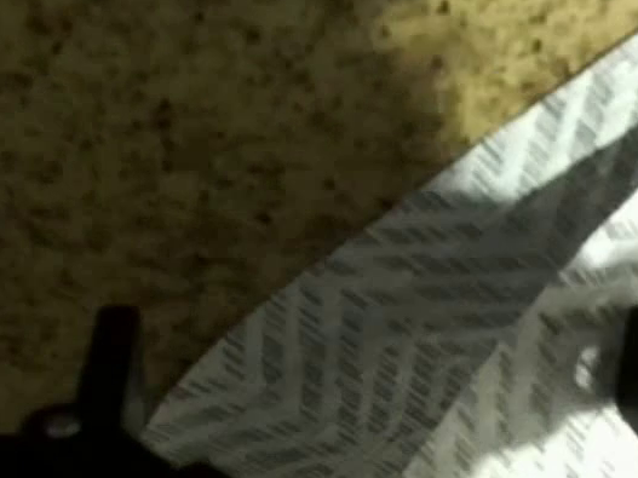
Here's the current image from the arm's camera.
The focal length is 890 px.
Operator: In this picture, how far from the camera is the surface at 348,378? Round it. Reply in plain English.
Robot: The z-distance from the camera to the surface at 348,378 is 21 centimetres.
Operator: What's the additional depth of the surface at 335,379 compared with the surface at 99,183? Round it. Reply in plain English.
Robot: Seen from the camera, the surface at 335,379 lies further off than the surface at 99,183 by about 4 centimetres.
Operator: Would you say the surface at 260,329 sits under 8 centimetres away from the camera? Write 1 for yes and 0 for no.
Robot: 0
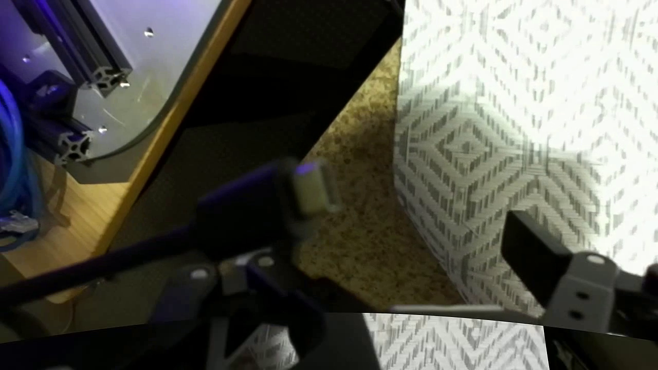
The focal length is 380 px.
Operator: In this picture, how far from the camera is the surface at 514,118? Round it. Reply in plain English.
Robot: The z-distance from the camera to the surface at 514,118 is 20 centimetres.
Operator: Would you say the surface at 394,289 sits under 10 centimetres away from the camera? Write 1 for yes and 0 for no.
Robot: 0
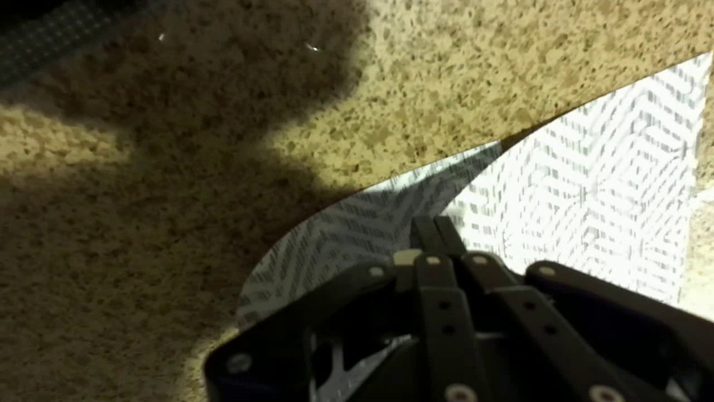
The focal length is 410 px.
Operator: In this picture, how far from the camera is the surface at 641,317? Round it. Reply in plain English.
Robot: The z-distance from the camera to the surface at 641,317 is 10 centimetres.
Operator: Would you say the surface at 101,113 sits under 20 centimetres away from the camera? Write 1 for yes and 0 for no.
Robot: 1
